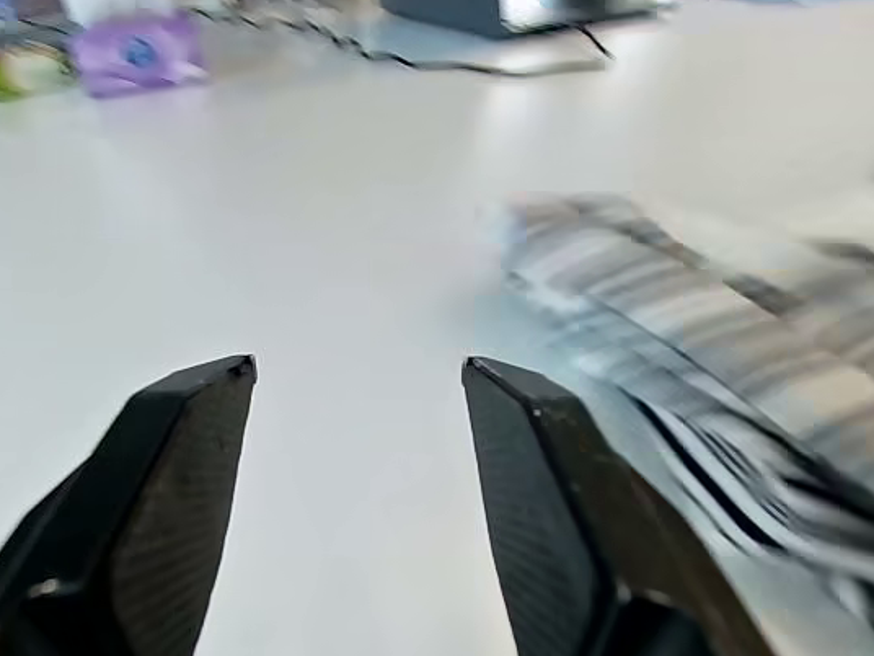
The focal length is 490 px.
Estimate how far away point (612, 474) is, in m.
0.06
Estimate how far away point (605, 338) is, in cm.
16.5
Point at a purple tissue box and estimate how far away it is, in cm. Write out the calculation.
Position in the image: (136, 53)
Opposite edges: (74, 64), (198, 42)
Apparent size = sqrt((198 - 74)**2 + (64 - 42)**2) = 126 px
Real size ~ 12.5 cm
Depth = focal length * real size / apparent size = 490 * 12.5 / 126 = 48.6 cm
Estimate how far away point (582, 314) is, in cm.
17.2
